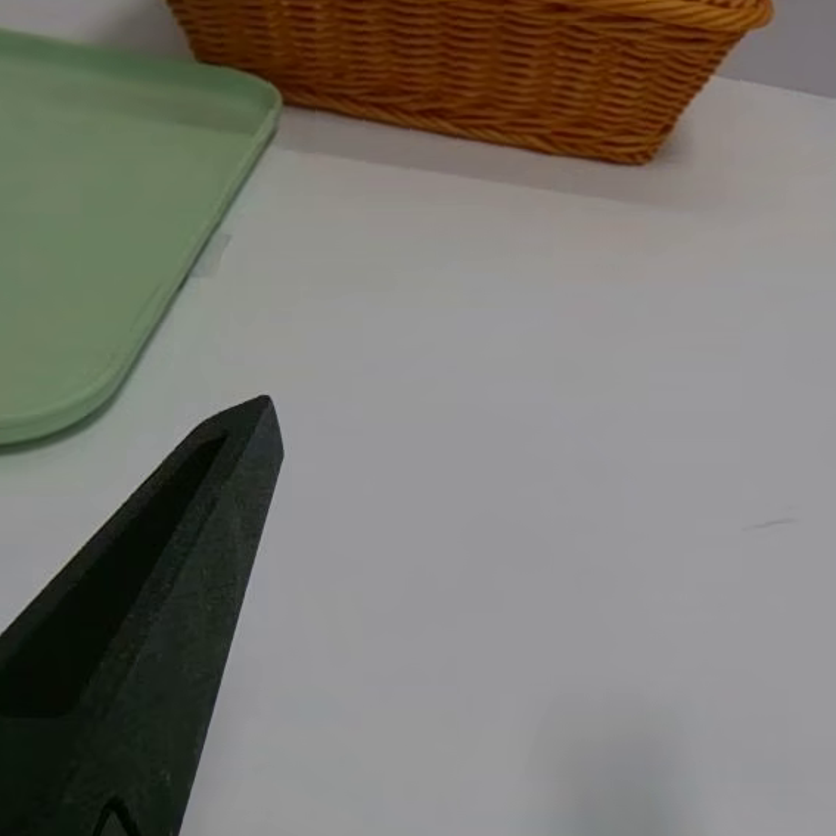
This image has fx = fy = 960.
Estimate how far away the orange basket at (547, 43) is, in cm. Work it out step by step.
Physical size: about 24.9 cm
Edges: (192, 47), (733, 47)
Size in the image = 733 - 192 = 541 px
Distance from the camera = focal length * physical size / size in the image = 960 * 24.9 / 541 = 44.2 cm
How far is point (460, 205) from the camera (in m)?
0.412
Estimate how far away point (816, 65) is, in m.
0.602
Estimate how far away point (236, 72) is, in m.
0.441
